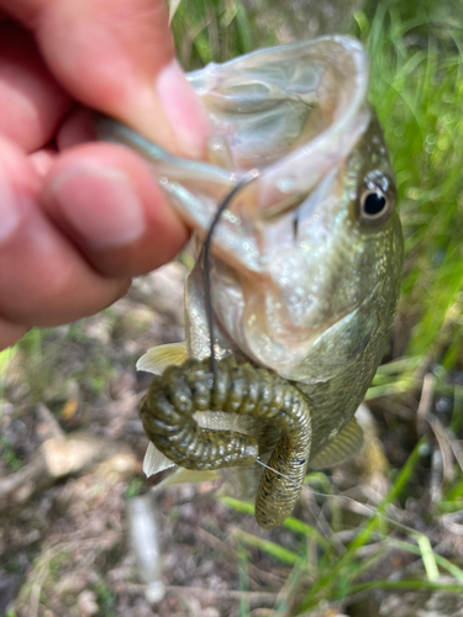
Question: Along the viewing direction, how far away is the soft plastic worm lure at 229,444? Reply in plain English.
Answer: From where the picture was taken, the soft plastic worm lure at 229,444 is about 0.135 m away.

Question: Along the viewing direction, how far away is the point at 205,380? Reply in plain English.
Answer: From where the picture was taken, the point at 205,380 is about 0.126 m away.

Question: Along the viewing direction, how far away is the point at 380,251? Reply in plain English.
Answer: From where the picture was taken, the point at 380,251 is about 0.145 m away.

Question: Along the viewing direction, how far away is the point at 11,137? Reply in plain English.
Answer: From where the picture was taken, the point at 11,137 is about 0.155 m away.

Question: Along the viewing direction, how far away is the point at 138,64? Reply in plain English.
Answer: From where the picture was taken, the point at 138,64 is about 0.134 m away.

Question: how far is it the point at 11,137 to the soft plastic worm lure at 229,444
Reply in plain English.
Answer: Measured in 3D, the distance from the point at 11,137 to the soft plastic worm lure at 229,444 is 0.104 m.

